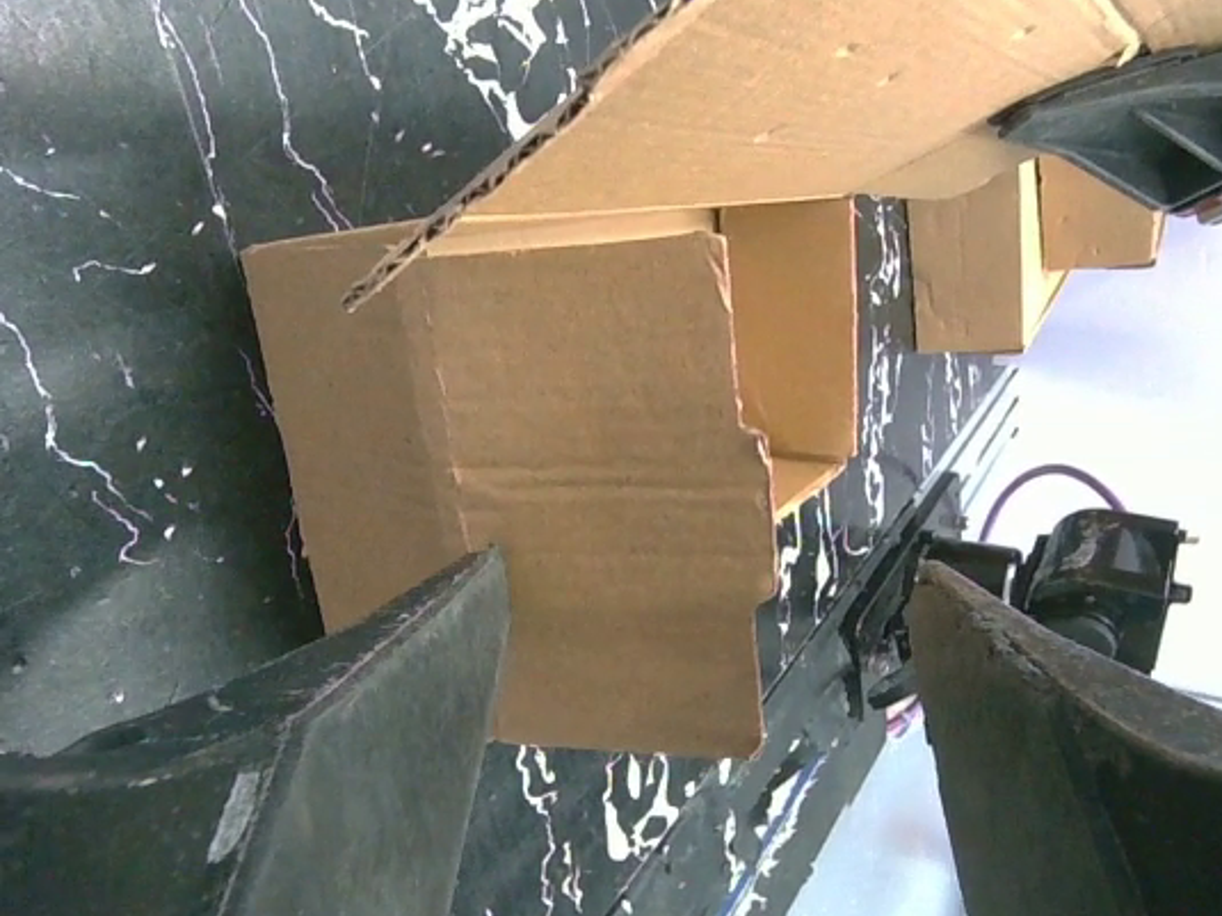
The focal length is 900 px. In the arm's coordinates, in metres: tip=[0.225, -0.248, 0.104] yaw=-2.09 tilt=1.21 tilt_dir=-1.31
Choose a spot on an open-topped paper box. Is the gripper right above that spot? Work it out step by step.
Open-topped paper box: at (590, 373)
Spot straight below the gripper: (335, 523)
Gap right in the picture ≈ -0.021 m (as if seen from straight overhead; perspective puts the point's pixel right of the landing spot)
Gap up in the picture ≈ 0.035 m
Picture right, in the arm's axes = (cos(yaw), sin(yaw)) = (cos(-2.09), sin(-2.09)) = (-0.496, -0.868)
Picture up, in the arm's axes = (-sin(yaw), cos(yaw)) = (0.868, -0.496)
Move = gap right × picture right + gap up × picture up = -0.021 × (-0.496, -0.868) + 0.035 × (0.868, -0.496) = (0.041, 0.001) m
Goal = tip + move = (0.225, -0.248) + (0.041, 0.001) = (0.266, -0.247) m
Length of the move = √(0.041² + 0.001²) = 0.041 m
Lined up (within 0.02 m)? 0.041 ≥ 0.02, so no
